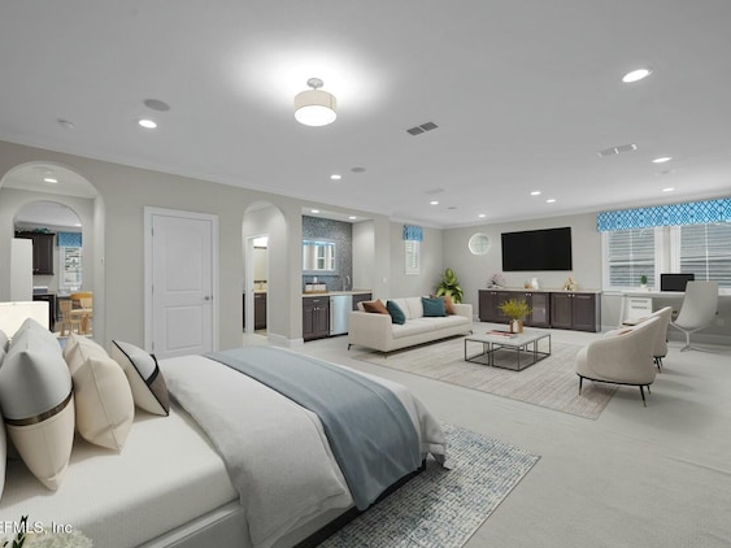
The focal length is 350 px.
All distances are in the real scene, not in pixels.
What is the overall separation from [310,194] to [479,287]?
5.49 m

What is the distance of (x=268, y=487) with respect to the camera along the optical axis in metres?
1.34

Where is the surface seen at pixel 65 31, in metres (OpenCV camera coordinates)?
(-1.76, -1.42, 1.95)

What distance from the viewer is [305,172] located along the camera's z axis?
15.6 ft

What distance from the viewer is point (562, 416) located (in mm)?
3116

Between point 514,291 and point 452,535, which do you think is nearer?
point 452,535

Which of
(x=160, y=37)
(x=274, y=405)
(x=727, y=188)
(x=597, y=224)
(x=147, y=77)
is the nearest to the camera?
(x=274, y=405)

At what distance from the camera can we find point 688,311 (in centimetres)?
559

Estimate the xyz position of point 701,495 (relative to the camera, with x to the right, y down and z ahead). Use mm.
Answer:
(1861, 1230, 2048)

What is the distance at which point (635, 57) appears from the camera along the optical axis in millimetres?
2372

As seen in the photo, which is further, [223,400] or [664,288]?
[664,288]

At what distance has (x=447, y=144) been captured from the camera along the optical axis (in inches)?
151

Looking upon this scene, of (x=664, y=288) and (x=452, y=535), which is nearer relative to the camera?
(x=452, y=535)

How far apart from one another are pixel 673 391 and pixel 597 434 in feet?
5.53

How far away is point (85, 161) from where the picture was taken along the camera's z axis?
375cm

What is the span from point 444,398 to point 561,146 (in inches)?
118

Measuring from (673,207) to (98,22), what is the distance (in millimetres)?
8428

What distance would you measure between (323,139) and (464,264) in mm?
6886

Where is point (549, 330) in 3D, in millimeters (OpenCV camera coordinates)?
(3852, 1187, 7575)

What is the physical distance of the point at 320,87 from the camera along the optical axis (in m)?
2.64

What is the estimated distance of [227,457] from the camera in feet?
4.42

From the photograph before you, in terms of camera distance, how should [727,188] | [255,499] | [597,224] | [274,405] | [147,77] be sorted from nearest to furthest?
[255,499], [274,405], [147,77], [727,188], [597,224]

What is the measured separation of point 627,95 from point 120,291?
5.36 meters
